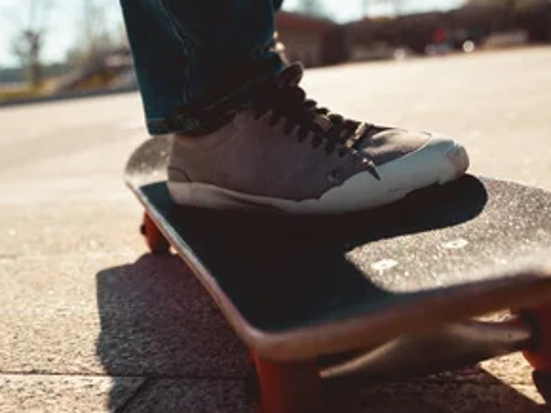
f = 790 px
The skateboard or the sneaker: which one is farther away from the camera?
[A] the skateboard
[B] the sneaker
[B] the sneaker
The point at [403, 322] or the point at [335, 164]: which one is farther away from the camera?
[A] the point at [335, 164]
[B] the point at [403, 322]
[A] the point at [335, 164]
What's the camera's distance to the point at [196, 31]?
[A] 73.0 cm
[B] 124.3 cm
[A] 73.0 cm
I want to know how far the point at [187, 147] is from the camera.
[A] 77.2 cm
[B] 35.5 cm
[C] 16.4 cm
[A] 77.2 cm
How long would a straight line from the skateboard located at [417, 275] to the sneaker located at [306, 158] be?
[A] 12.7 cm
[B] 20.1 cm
[B] 20.1 cm
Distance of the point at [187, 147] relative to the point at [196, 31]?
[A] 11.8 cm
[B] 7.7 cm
[A] 11.8 cm
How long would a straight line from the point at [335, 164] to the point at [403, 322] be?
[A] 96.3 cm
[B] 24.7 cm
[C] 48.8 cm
[B] 24.7 cm
